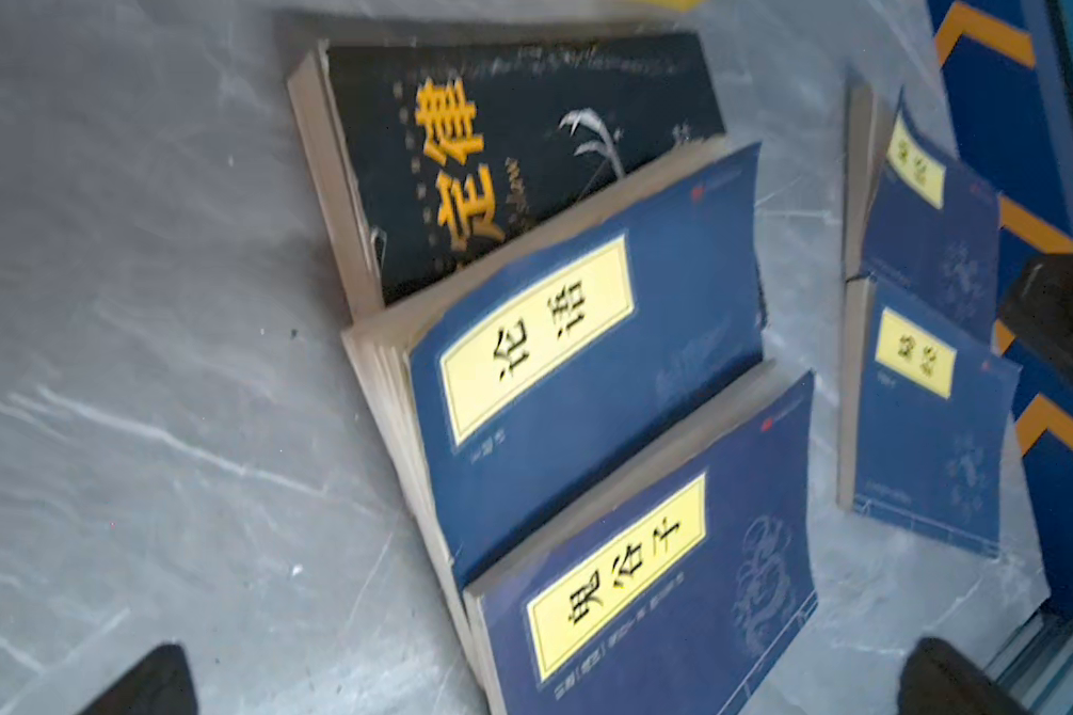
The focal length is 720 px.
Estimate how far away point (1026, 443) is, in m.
0.624
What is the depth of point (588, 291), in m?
0.265
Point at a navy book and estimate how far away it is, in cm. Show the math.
Location: (930, 381)
Edge pixels: (910, 529), (935, 309)
Size in the image = sqrt((935 - 910)^2 + (529 - 309)^2) = 221 px
Actual size: about 13.4 cm
Distance from the camera = focal length * actual size / size in the image = 720 * 13.4 / 221 = 43.7 cm
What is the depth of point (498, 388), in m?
0.239
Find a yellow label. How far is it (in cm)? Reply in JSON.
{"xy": [574, 305], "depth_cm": 26.2}
